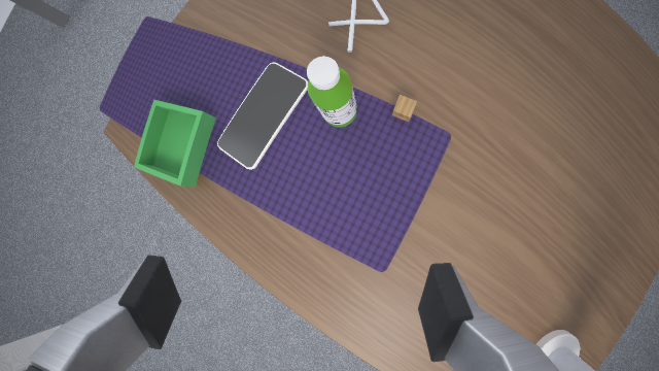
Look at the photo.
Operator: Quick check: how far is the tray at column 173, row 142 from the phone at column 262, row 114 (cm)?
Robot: ~15.8 cm
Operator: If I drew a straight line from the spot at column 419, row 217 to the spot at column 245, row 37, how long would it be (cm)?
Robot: ~37.5 cm
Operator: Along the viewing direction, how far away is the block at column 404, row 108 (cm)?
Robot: ~38.1 cm
